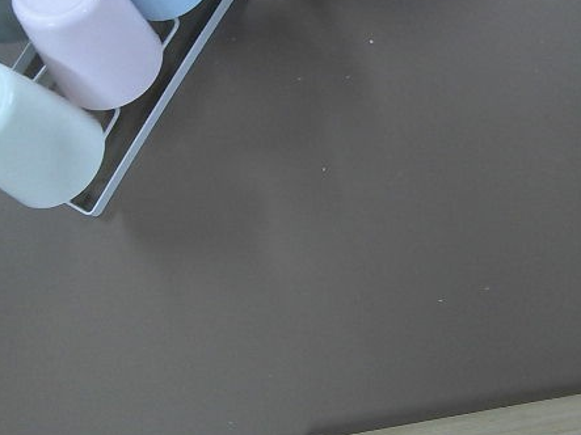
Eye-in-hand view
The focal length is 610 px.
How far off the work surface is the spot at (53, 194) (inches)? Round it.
about 4 in
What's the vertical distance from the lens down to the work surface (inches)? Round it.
about 19 in
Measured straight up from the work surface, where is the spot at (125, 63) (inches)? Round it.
about 4 in
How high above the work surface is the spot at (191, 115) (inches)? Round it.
about 0 in
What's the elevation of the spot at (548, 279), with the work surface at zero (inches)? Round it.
about 0 in
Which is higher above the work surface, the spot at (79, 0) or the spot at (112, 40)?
the spot at (79, 0)
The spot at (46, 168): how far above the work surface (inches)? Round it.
about 5 in
